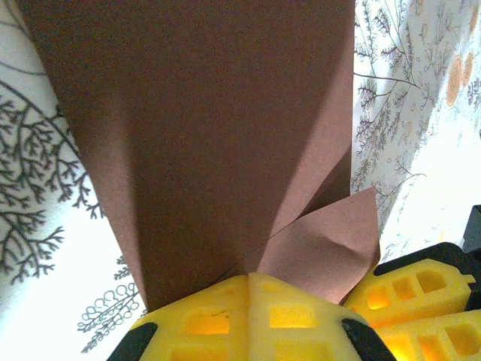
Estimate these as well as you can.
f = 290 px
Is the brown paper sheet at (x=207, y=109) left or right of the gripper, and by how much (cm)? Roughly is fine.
left: 1 cm

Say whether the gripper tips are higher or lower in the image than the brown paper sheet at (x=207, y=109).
lower

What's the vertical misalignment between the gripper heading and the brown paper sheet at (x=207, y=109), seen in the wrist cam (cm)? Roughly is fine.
up: 6 cm

